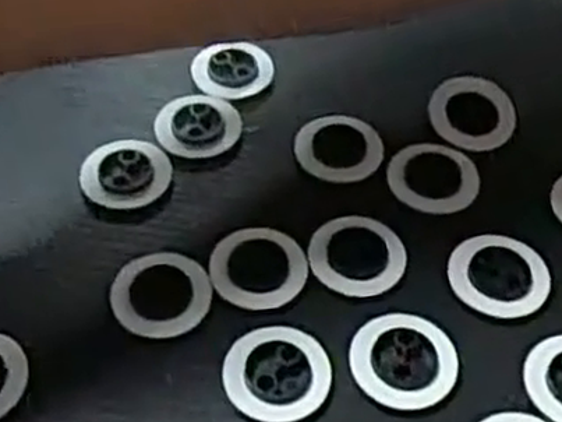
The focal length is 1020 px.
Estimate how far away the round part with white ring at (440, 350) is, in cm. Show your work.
Edge pixels: (348, 362), (458, 362)
Real size ≈ 2.9 cm
Size in the image = 458 − 348 = 110 px
Distance from the camera = focal length × real size / size in the image = 1020 × 2.9 / 110 = 26.9 cm
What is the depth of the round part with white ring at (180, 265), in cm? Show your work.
Edge pixels: (109, 294), (212, 294)
Real size ≈ 2.9 cm
Size in the image = 212 − 109 = 103 px
Distance from the camera = focal length × real size / size in the image = 1020 × 2.9 / 103 = 28.7 cm
